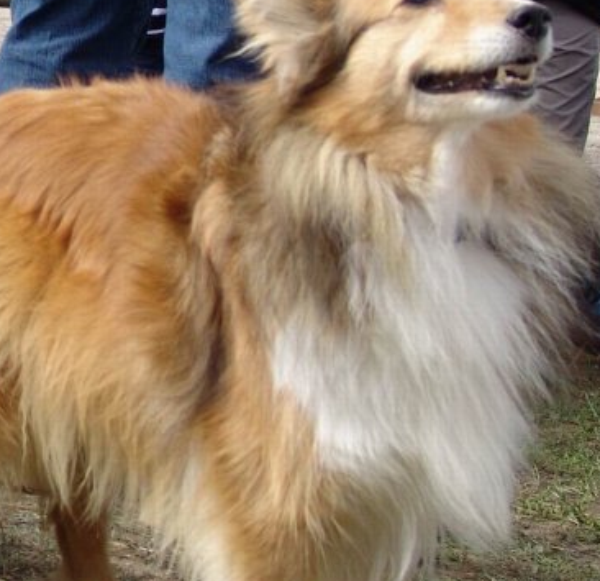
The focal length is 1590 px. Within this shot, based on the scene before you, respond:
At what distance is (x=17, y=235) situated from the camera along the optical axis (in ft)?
9.73

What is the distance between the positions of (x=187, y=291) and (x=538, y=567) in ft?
4.53

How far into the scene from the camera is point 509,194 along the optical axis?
8.88 ft

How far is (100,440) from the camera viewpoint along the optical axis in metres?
2.93

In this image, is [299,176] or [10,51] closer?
[299,176]

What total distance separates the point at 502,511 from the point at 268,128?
76 centimetres

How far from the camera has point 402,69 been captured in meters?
2.65

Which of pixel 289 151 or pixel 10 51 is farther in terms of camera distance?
pixel 10 51

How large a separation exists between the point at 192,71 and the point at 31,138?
560mm

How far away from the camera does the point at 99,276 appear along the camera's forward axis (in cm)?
283

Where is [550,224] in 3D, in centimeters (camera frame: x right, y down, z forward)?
(43, -11, 275)

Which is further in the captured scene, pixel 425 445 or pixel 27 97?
pixel 27 97

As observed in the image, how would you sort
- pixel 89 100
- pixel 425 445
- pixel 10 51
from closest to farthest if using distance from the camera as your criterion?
pixel 425 445 < pixel 89 100 < pixel 10 51

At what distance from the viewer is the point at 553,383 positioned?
9.18 feet

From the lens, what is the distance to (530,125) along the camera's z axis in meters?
2.79

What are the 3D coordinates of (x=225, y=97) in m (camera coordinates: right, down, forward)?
(-0.13, -0.35, 2.88)

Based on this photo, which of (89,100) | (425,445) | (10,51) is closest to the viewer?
(425,445)

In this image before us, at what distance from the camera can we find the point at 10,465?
10.2 feet

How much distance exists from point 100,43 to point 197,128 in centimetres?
90

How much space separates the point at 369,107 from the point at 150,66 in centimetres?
234

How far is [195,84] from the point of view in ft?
11.5

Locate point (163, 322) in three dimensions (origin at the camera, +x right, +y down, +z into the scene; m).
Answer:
(-0.24, 0.06, 2.74)

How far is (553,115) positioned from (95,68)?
2356mm
